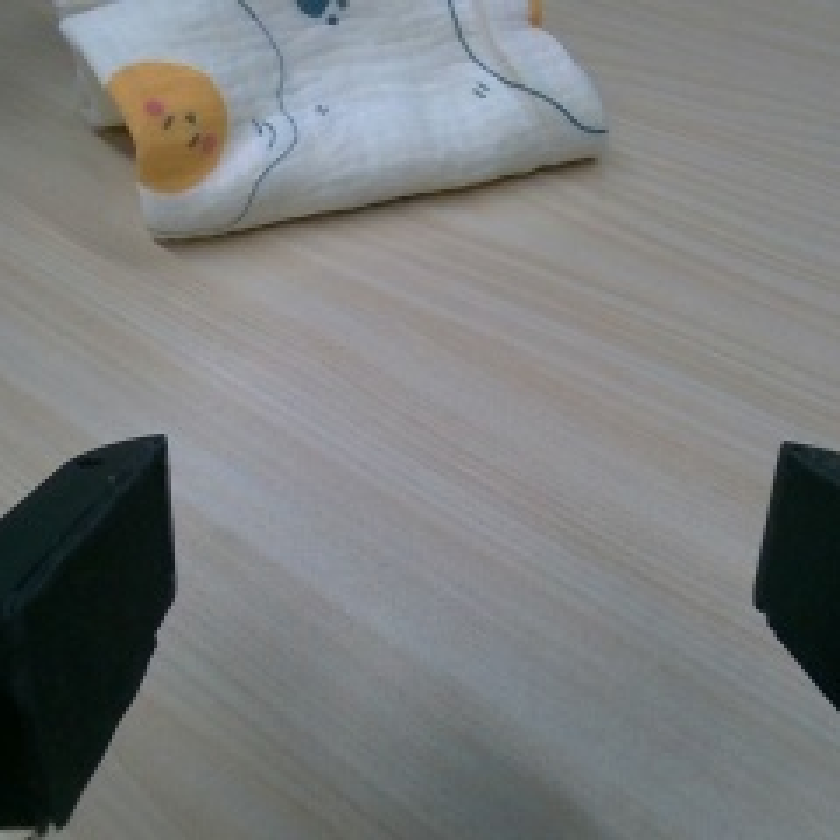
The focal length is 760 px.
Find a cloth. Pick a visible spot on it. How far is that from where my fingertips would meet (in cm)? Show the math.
Where the fingertips would meet: at (450, 478), depth ≈ 11.2 cm
Cloth: at (334, 96), depth ≈ 22.0 cm
Ahead = object depth − fingertip depth = 22.0 − 11.2 = 10.8 cm
Right of the fingertips ≈ -2.5 cm
Down from the fingertips ≈ -10.3 cm
Straight-line distance = √(ahead² + right² + down²) = √(10.8² + (-2.5)² + (-10.3)²) = 15.1 cm
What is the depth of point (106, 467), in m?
0.089
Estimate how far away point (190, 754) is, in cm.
13.1
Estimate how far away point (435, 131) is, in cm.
22.8
